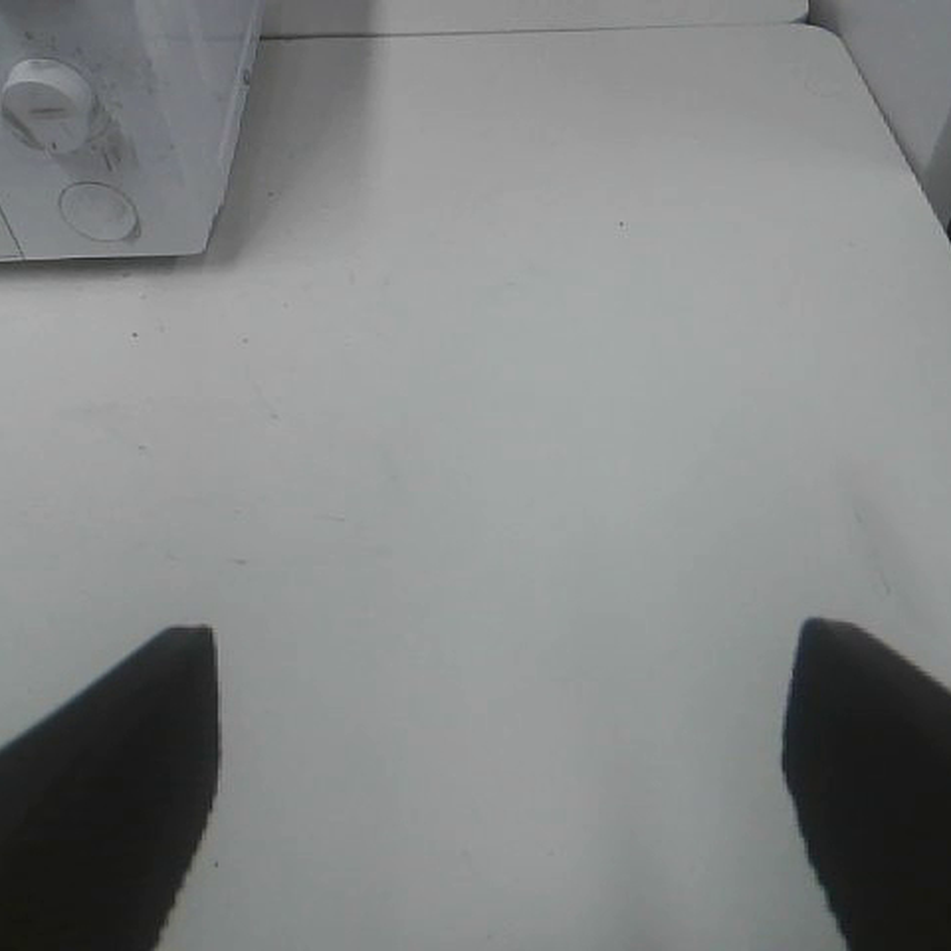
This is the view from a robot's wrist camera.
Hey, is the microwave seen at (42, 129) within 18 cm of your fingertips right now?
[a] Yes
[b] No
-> b
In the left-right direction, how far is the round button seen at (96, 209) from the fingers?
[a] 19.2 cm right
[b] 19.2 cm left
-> b
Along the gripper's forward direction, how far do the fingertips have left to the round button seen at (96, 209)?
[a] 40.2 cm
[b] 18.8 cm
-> a
